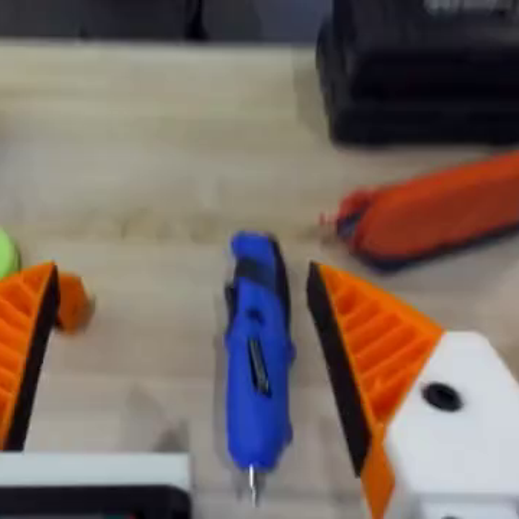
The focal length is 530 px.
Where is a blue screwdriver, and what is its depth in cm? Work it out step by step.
Pixel: (257, 338)
Opposite edges: (258, 233), (262, 473)
Size in pixels = √((262 - 258)² + (473 - 233)²) = 240 px
True size ≈ 19.9 cm
Distance = focal length × true size / size in pixels = 530 × 19.9 / 240 = 43.9 cm
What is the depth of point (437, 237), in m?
0.455
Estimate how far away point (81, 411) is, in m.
0.421
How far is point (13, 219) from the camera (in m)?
0.527
